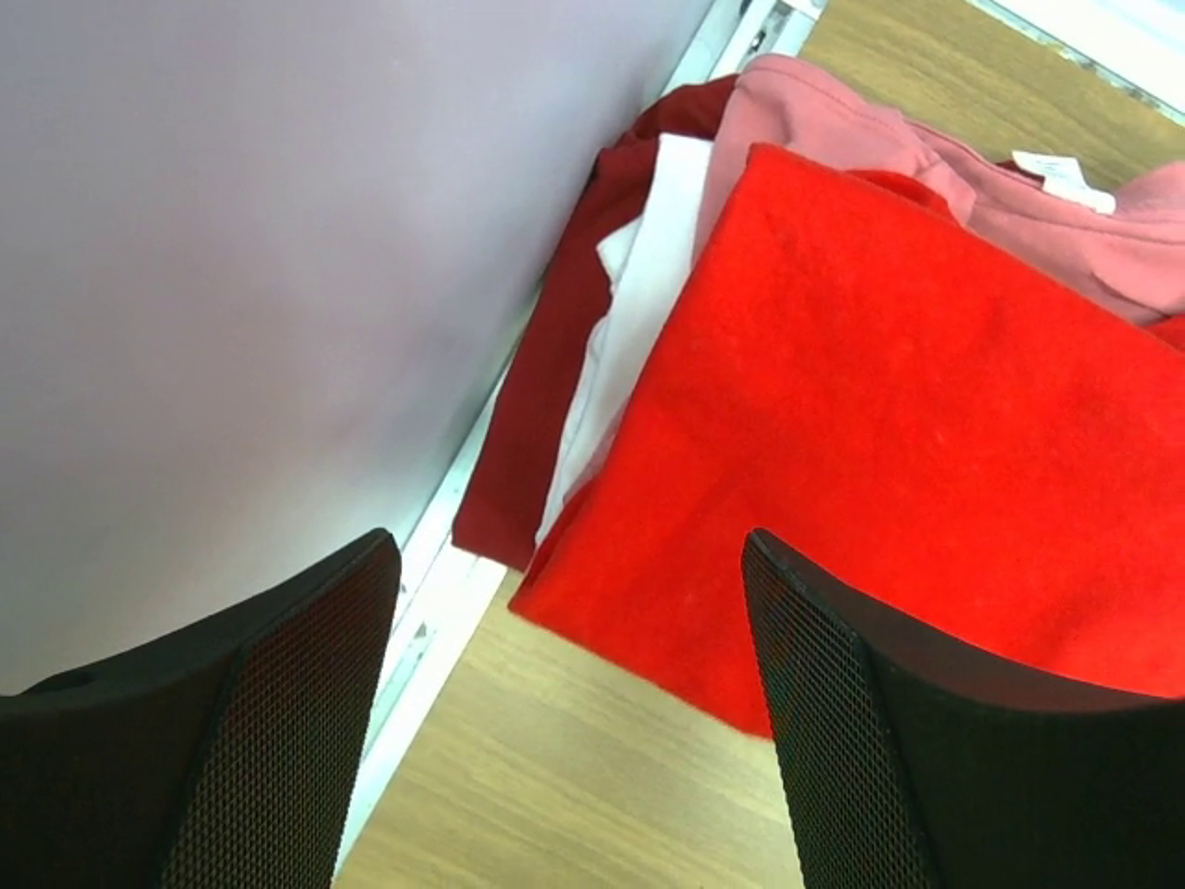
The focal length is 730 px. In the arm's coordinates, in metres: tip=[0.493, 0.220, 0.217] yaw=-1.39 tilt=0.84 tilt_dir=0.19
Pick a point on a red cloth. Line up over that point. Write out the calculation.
Red cloth: at (500, 513)
Where the gripper would land: (584, 498)
Offset right in the image ≈ -0.040 m
Offset up in the image ≈ -0.015 m
Image right, in the arm's axes = (cos(yaw), sin(yaw)) = (cos(-1.39), sin(-1.39)) = (0.180, -0.984)
Image up, in the arm's axes = (-sin(yaw), cos(yaw)) = (0.984, 0.180)
Move = offset right * image right + offset up * image up = -0.040 * (0.180, -0.984) + (-0.015) * (0.984, 0.180) = (-0.022, 0.037) m
Target = tip + move = (0.493, 0.220) + (-0.022, 0.037) = (0.471, 0.257) m
Distance to move = sqrt((-0.022)^2 + 0.037^2) = 0.043 m
Lined up to begin with (within 0.02 m)? 0.043 >= 0.02, so no
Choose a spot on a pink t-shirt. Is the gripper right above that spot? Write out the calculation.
Pink t-shirt: at (1121, 260)
Where the gripper would land: (584, 498)
Offset right in the image ≈ 0.196 m
Offset up in the image ≈ 0.084 m
Image right, in the arm's axes = (cos(yaw), sin(yaw)) = (cos(-1.39), sin(-1.39)) = (0.180, -0.984)
Image up, in the arm's axes = (-sin(yaw), cos(yaw)) = (0.984, 0.180)
Move = offset right * image right + offset up * image up = 0.196 * (0.180, -0.984) + 0.084 * (0.984, 0.180) = (0.118, -0.178) m
Target = tip + move = (0.493, 0.220) + (0.118, -0.178) = (0.611, 0.042) m
Distance to move = sqrt(0.118^2 + (-0.178)^2) = 0.214 m
Lined up (within 0.02 m)? 0.214 >= 0.02, so no
